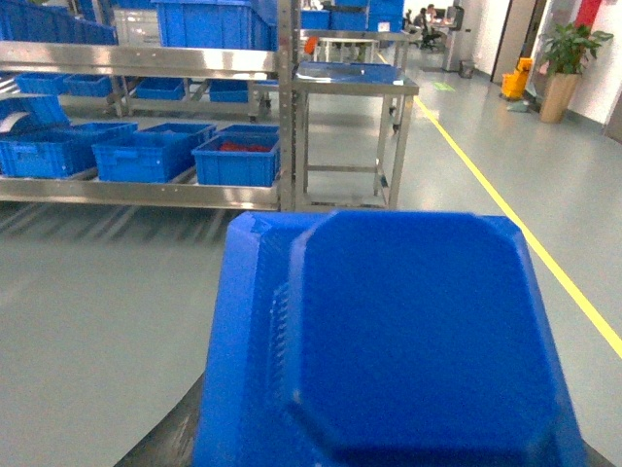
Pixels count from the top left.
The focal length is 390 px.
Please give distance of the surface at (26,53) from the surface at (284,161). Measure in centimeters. 103 centimeters.
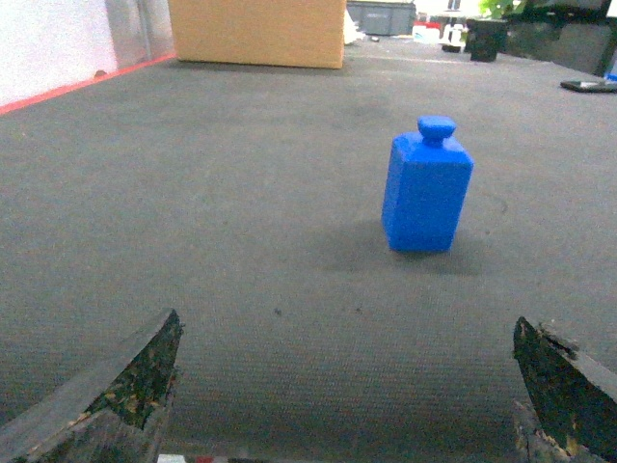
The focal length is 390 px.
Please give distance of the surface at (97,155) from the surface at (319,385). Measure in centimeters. 38 centimeters.
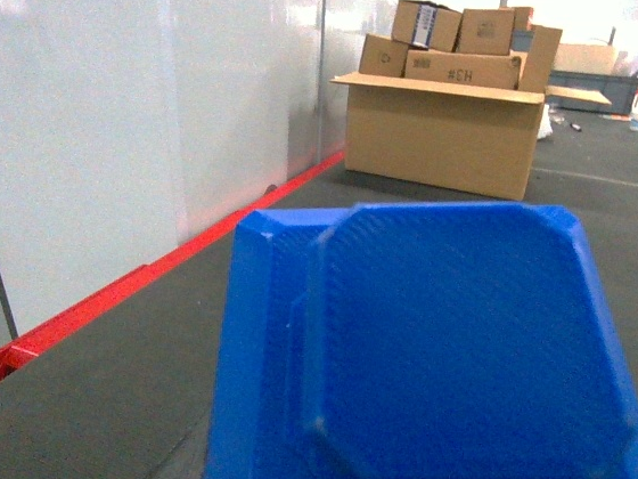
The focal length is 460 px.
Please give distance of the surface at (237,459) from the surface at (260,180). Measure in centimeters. 99 centimeters.
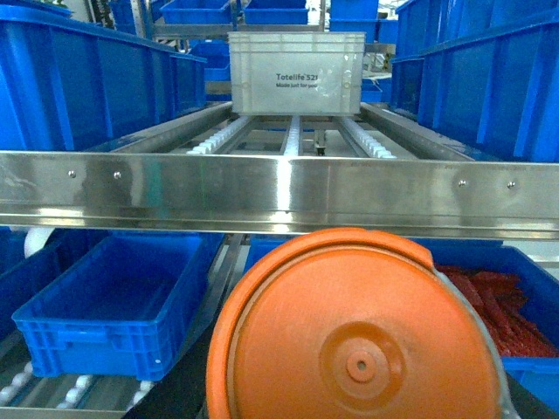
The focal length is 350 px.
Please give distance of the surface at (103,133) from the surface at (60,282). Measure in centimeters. 51 centimeters.
